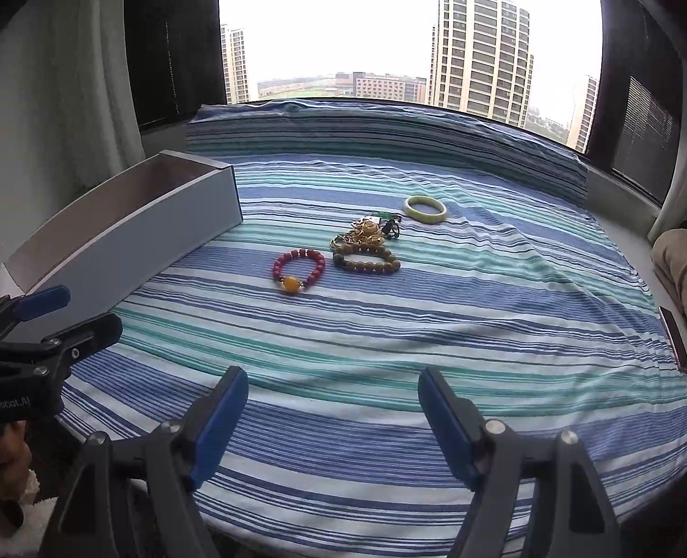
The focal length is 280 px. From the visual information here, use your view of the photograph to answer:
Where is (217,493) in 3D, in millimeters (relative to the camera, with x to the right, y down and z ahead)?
(-93, 158, 147)

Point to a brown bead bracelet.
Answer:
(366, 259)

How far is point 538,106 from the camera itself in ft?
2.069

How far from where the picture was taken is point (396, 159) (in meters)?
0.635

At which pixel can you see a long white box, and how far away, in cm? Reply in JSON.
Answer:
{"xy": [153, 232], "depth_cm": 29.5}

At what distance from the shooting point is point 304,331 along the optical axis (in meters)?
0.264

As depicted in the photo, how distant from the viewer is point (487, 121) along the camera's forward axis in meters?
0.616

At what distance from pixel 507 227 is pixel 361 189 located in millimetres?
267

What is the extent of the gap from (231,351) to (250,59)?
0.882 metres

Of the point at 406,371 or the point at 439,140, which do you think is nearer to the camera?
the point at 406,371

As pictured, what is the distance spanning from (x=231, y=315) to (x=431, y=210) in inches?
13.79

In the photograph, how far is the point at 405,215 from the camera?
43.0cm

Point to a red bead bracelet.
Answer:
(299,268)

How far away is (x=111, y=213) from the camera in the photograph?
16.80 inches

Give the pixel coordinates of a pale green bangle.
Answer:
(424,209)

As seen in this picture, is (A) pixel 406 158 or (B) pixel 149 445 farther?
(A) pixel 406 158

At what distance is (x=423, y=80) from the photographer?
2.190 ft

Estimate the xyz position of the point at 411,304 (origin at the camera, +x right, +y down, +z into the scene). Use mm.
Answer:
(72, 26, 291)

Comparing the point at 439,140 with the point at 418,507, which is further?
the point at 439,140

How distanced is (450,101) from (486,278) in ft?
2.314

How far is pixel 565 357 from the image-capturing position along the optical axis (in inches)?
9.11
